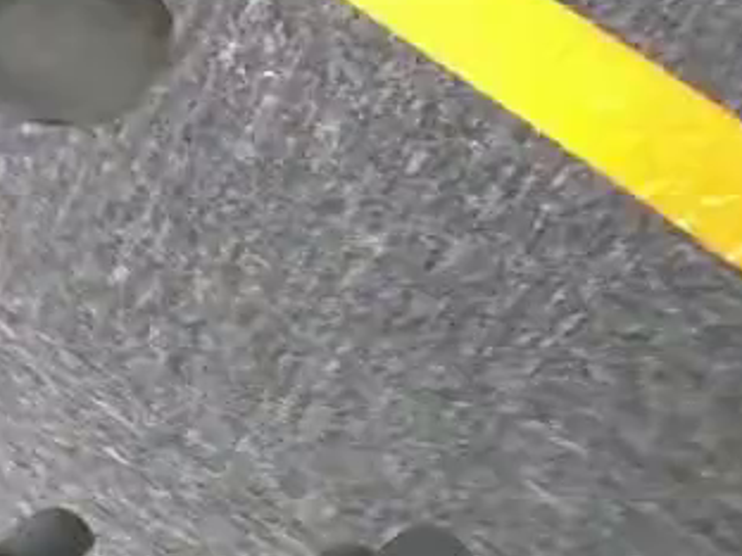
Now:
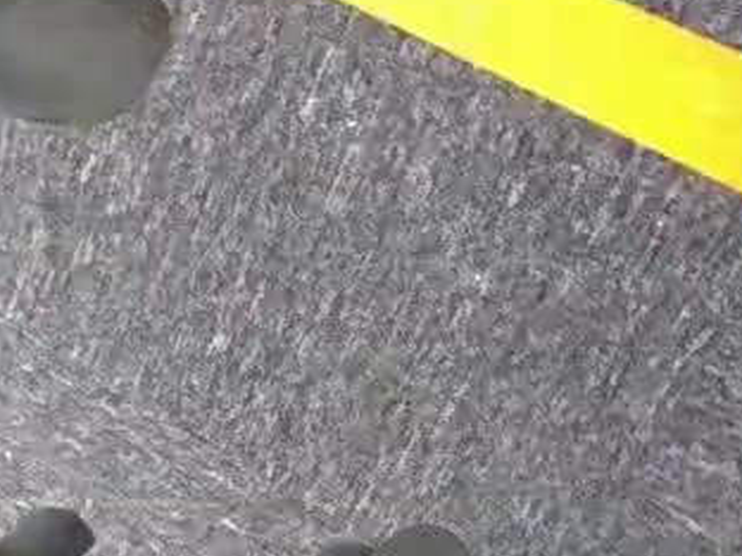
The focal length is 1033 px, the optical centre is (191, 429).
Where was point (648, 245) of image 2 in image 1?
[532, 227]
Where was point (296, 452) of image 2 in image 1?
[183, 390]
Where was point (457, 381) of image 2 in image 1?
[343, 337]
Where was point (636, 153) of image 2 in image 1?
[531, 136]
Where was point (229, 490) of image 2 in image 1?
[116, 421]
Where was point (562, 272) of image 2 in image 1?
[451, 243]
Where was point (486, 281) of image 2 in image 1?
[380, 244]
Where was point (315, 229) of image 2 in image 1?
[223, 173]
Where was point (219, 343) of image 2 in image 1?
[120, 276]
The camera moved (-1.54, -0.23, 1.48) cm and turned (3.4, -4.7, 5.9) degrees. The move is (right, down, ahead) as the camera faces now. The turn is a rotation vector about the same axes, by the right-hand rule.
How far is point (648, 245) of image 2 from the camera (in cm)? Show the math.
Match in image 1: (532, 227)
Lens distortion: small
With the camera's turn undone = (532, 227) rotated by (-3.4, 4.7, -5.9) degrees = (604, 246)
Parallax in x = 604 − 648 = -44 px
Pixels from centre = 604 − 191 = 413 px
Depth = (focal length × move right − pixels from centre × move ahead) ÷ parallax = (1033 × (-1.54) − 413 × 1.48) ÷ (-44) = (-1590.82 − 611.24) ÷ (-44) = -2202.06 ÷ (-44) = 50.0 cm
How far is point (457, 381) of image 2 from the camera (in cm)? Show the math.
Match in image 1: (343, 337)
Lens distortion: small
With the camera's turn undone = (343, 337) rotated by (-3.4, 4.7, -5.9) degrees = (423, 378)
Parallax in x = 423 − 457 = -34 px
Pixels from centre = 423 − 191 = 232 px
Depth = (focal length × move right − pixels from centre × move ahead) ÷ parallax = (1033 × (-1.54) − 232 × 1.48) ÷ (-34) = (-1590.82 − 343.36) ÷ (-34) = -1934.18 ÷ (-34) = 56.9 cm
